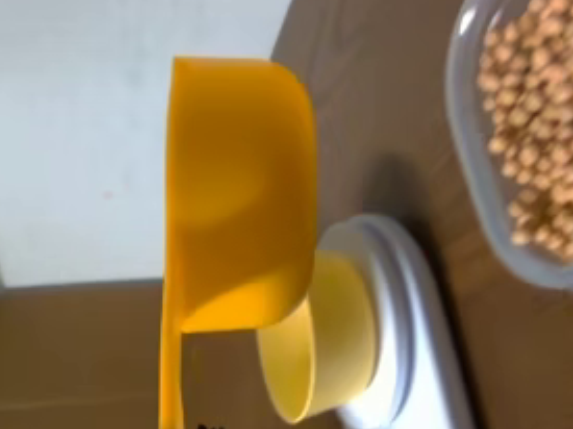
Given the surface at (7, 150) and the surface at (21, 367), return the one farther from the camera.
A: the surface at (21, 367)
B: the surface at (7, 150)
A: the surface at (21, 367)
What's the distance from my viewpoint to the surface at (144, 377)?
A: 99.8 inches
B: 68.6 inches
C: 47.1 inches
C: 47.1 inches
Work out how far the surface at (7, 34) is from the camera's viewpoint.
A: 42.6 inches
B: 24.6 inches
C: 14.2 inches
B: 24.6 inches
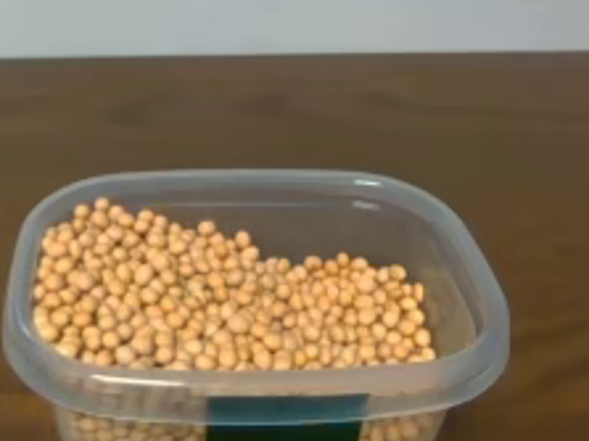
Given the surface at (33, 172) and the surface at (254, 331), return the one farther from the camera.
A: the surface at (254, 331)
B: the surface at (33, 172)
B: the surface at (33, 172)
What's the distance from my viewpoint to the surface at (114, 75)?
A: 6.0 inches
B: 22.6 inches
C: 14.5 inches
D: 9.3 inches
B: 22.6 inches
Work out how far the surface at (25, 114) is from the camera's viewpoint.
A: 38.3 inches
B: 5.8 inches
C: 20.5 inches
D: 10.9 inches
C: 20.5 inches
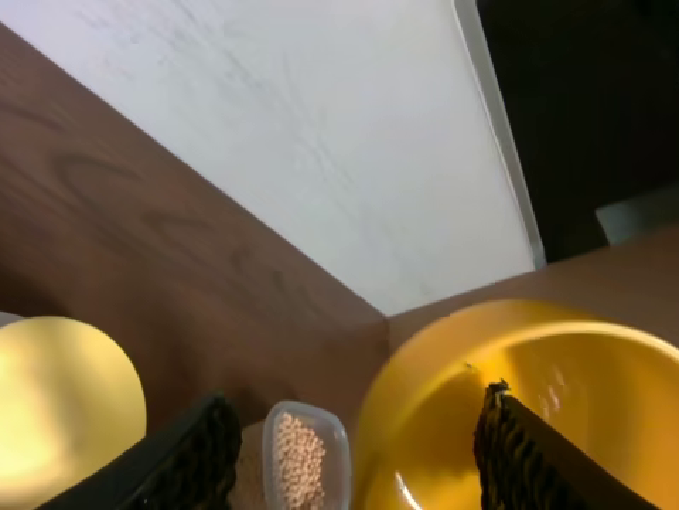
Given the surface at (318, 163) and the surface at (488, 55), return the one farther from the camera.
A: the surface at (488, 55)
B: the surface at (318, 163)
B: the surface at (318, 163)
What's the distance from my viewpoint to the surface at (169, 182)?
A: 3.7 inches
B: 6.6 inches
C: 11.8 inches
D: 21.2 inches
D: 21.2 inches
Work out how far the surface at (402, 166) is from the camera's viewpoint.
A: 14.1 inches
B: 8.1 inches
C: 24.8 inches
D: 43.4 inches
C: 24.8 inches
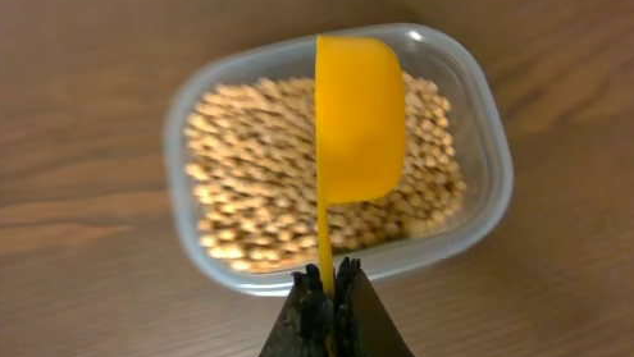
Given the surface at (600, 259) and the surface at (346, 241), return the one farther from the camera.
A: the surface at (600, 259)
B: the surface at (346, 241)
A: the surface at (600, 259)
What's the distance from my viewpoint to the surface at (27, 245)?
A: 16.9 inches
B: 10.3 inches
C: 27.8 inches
B: 10.3 inches
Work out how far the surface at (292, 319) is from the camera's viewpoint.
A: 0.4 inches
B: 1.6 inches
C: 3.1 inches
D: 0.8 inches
C: 3.1 inches
